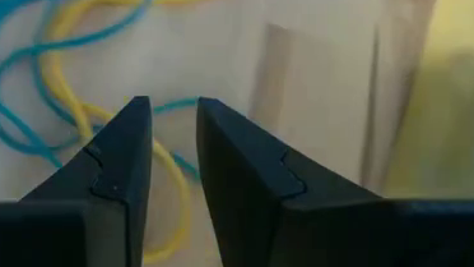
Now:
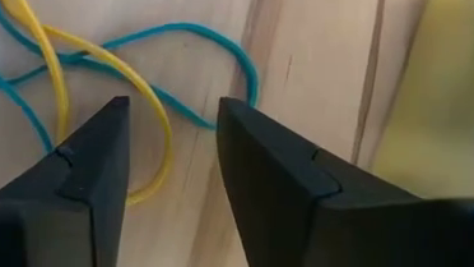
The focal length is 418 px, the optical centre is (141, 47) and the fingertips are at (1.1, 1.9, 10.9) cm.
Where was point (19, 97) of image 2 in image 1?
[58, 162]
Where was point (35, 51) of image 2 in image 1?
[71, 123]
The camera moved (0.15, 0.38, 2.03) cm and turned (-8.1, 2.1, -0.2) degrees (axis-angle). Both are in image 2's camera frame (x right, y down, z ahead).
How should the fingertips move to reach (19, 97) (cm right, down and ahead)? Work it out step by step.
Same point in image 1: (58, 162)
Lens distortion: small
With the camera's turn undone = (58, 162) rotated by (8.1, -2.1, 0.2) degrees = (44, 101)
Disparity in x = 44 − 19 = 25 px
Pixels from centre = 44 − 141 = -97 px
Depth = (focal length × move right − pixels from centre × move ahead) ÷ disparity = (418 × 0.15 − (-97) × 2.03) ÷ 25 = (62.7 − (-196.91)) ÷ 25 = 259.61 ÷ 25 = 10.4 cm
Right of the camera = (x − centre x) × depth ÷ focal length = (19 − 141) × 10.4 ÷ 418 = -3.0 cm
Down from the camera = (y − centre y) × depth ÷ focal length = (97 − 47) × 10.4 ÷ 418 = 1.2 cm
Offset = (right, down, depth) − fingertips = (-3.0, 1.2, 10.4) − (1.1, 1.9, 10.9) = (-4.1, -0.7, -0.5) cm
Would closing now pinch that exact spot? maybe
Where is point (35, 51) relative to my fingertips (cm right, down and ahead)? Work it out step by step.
Same point in image 1: (71, 123)
Lens distortion: small
With the camera's turn undone = (71, 123) rotated by (8.1, -2.1, 0.2) degrees = (56, 63)
Disparity in x = 56 − 35 = 21 px
Pixels from centre = 56 − 141 = -85 px
Depth = (focal length × move right − pixels from centre × move ahead) ÷ disparity = (418 × 0.15 − (-85) × 2.03) ÷ 21 = (62.7 − (-172.55)) ÷ 21 = 235.25 ÷ 21 = 11.2 cm
Right of the camera = (x − centre x) × depth ÷ focal length = (35 − 141) × 11.2 ÷ 418 = -2.8 cm
Down from the camera = (y − centre y) × depth ÷ focal length = (51 − 47) × 11.2 ÷ 418 = 0.1 cm
Offset = (right, down, depth) − fingertips = (-2.8, 0.1, 11.2) − (1.1, 1.9, 10.9) = (-3.9, -1.8, 0.3) cm
Would closing now pinch that exact spot? maybe
